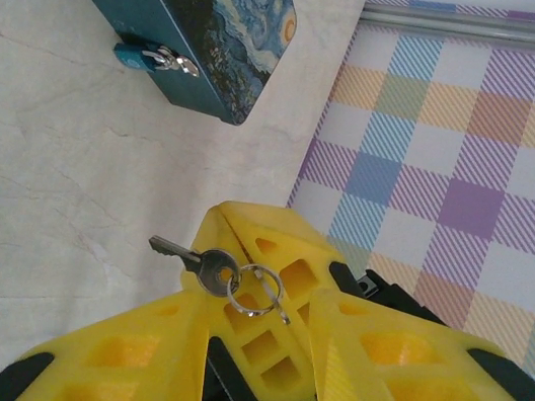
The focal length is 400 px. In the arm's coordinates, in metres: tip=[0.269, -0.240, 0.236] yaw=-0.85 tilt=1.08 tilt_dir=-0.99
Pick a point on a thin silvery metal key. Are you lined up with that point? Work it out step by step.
Thin silvery metal key: pixel (208, 264)
Going straight down, the gripper lands: left of the picture
Offset right in the picture ≈ 0.013 m
Offset up in the picture ≈ -0.008 m
Picture right, in the arm's axes = (cos(yaw), sin(yaw)) = (cos(-0.85), sin(-0.85)) = (0.660, -0.751)
Picture up, in the arm's axes = (-sin(yaw), cos(yaw)) = (0.751, 0.660)
Move = offset right · picture right + offset up · picture up = 0.013 · (0.660, -0.751) + (-0.008) · (0.751, 0.660) = (0.003, -0.015) m
Target = tip + move = (0.269, -0.240) + (0.003, -0.015) = (0.272, -0.255) m
Distance to move = √(0.003² + (-0.015)²) = 0.015 m
Lined up (within 0.02 m)? 0.015 < 0.02, so yes
